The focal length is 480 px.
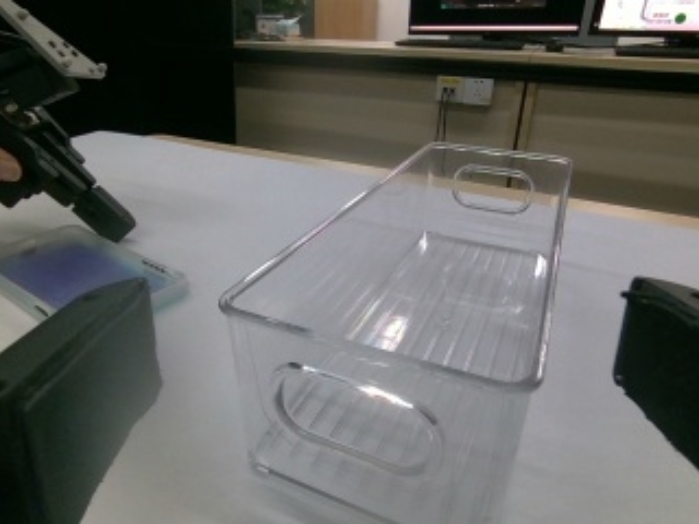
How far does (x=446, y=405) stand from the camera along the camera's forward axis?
5.06 inches

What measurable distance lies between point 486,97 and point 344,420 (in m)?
1.44

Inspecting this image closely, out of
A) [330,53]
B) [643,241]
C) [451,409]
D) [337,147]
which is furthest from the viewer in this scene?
[337,147]

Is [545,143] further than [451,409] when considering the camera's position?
Yes

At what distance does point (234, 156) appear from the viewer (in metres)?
0.57

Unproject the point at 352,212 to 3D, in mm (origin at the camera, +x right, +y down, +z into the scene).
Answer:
(2, -24, 234)

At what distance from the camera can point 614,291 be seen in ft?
1.02

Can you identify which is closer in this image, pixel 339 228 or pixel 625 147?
pixel 339 228

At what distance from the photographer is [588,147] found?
1.40 meters

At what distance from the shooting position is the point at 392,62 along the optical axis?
1.16 meters

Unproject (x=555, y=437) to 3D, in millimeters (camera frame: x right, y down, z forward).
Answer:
(89, 76, 204)

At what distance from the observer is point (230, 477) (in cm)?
18.3

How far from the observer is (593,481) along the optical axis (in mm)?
185

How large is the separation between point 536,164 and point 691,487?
0.21 m

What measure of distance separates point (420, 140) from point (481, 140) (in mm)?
198

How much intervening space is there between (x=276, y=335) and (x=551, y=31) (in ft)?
5.83

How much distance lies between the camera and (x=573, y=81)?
102.1cm

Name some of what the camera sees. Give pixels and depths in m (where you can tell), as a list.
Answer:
- case (79, 267): 0.320 m
- empty clear bin (361, 437)
